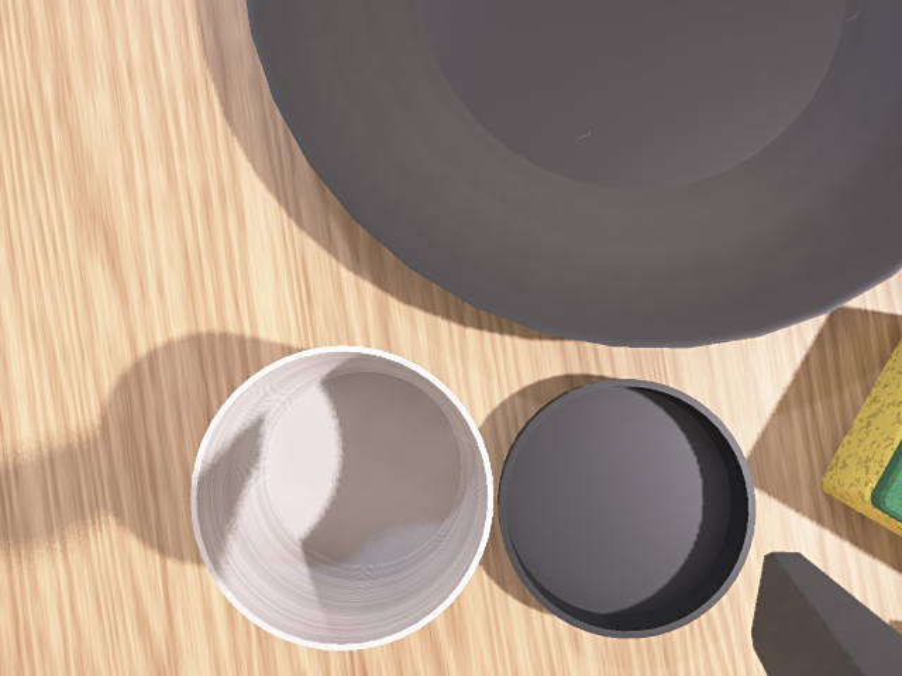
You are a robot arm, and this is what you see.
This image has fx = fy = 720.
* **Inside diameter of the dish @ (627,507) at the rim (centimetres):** 7.1 cm
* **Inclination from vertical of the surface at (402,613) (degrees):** 5 deg
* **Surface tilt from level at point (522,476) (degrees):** 0 deg
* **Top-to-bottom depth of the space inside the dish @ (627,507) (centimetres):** 1.2 cm
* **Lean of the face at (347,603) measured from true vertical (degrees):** 6 deg
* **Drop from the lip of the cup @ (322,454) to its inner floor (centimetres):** 5.0 cm
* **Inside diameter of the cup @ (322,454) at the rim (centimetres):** 6.8 cm
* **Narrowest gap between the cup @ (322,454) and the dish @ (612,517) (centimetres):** 0.9 cm
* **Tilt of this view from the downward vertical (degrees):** 3 deg
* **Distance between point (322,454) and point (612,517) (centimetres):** 9.1 cm
